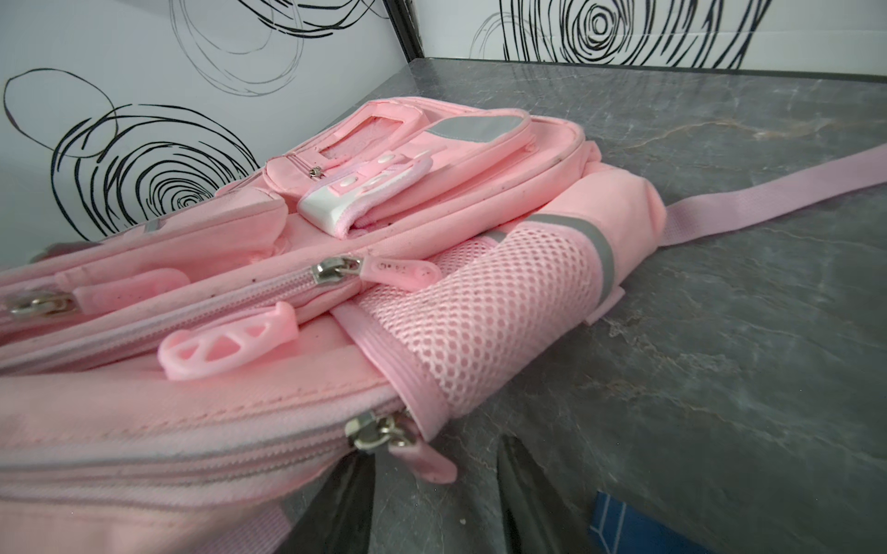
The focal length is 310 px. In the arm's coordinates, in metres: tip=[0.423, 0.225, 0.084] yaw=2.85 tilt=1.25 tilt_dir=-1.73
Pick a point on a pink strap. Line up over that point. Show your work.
Pink strap: pixel (707, 214)
Where the gripper would land: (429, 452)
Offset right in the image ≈ 0.150 m
Offset up in the image ≈ 0.119 m
Image right, in the arm's axes = (cos(yaw), sin(yaw)) = (cos(2.85), sin(2.85)) = (-0.958, 0.287)
Image up, in the arm's axes = (-sin(yaw), cos(yaw)) = (-0.287, -0.958)
Move = offset right * image right + offset up * image up = 0.150 * (-0.958, 0.287) + 0.119 * (-0.287, -0.958) = (-0.178, -0.071) m
Target = tip + move = (0.423, 0.225) + (-0.178, -0.071) = (0.245, 0.154) m
Distance to move = sqrt((-0.178)^2 + (-0.071)^2) = 0.192 m
Lined up already (within 0.02 m)? 0.192 >= 0.02, so no
